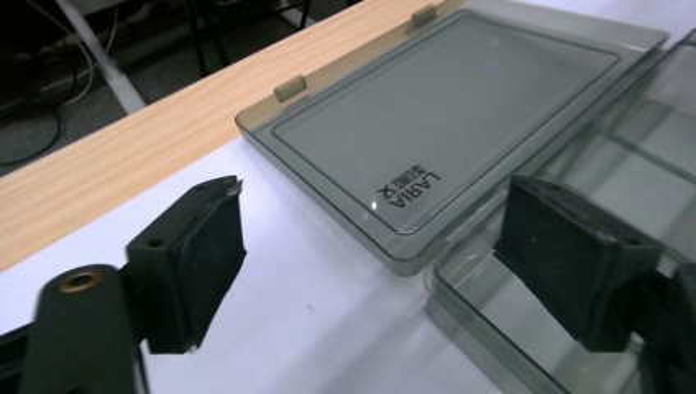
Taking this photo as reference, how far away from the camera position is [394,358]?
0.439 feet

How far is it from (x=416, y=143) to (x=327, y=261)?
0.262 feet

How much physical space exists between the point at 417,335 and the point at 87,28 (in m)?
1.478

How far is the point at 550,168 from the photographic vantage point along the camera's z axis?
0.176 meters

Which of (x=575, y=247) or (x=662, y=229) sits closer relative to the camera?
(x=575, y=247)

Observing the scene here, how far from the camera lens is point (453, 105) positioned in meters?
0.208

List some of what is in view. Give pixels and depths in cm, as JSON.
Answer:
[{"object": "box", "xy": [657, 164], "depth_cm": 17.6}, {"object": "lid", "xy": [460, 105], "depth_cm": 20.8}]

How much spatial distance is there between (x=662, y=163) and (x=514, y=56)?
10.6 centimetres

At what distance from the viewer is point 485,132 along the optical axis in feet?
0.630

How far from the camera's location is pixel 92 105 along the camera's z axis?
1.251 metres

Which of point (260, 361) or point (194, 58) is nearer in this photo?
point (260, 361)

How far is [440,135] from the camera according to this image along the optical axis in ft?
0.635

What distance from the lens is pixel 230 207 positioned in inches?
3.74

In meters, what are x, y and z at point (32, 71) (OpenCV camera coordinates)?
(-1.233, -0.491, 1.382)

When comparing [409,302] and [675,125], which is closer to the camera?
[409,302]

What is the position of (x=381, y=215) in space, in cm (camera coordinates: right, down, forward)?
(1.5, 0.8, 15.8)

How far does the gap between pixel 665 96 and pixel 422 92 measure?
5.26 inches

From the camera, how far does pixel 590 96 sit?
0.201 metres
